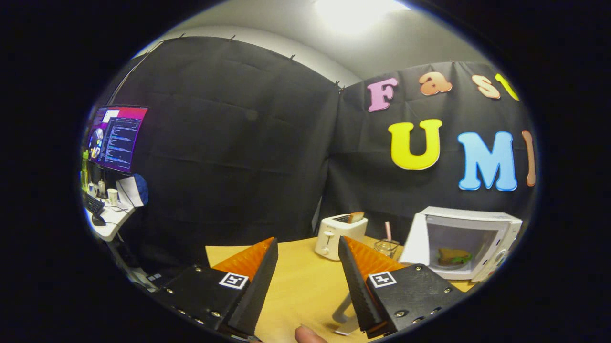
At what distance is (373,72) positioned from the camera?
1832 mm

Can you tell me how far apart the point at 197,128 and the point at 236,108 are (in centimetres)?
24.7

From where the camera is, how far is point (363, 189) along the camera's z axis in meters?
0.85

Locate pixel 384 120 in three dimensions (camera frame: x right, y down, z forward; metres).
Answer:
(0.453, -0.392, 0.801)

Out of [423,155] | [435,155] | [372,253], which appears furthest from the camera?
[423,155]

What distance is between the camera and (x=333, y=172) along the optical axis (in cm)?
105.0

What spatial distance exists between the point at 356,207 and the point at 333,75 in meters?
2.09

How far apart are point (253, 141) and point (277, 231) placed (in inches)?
25.07

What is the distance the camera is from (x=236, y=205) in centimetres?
77.5

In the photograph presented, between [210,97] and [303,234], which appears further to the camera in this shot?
[303,234]

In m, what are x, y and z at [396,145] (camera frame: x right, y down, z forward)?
(0.456, -0.197, 0.714)

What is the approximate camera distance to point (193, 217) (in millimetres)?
636

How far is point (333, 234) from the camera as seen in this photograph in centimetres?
47.3

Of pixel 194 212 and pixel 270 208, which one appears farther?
pixel 270 208

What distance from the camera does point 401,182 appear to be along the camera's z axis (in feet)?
2.20

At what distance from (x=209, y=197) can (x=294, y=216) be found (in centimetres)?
54.2

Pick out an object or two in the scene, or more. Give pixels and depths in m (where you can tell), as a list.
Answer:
- white toaster [336, 234]
- wooden table [296, 286]: 0.311 m
- white microwave [470, 240]
- sandwich [453, 257]
- glass [386, 247]

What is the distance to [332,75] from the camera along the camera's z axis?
175.6 centimetres
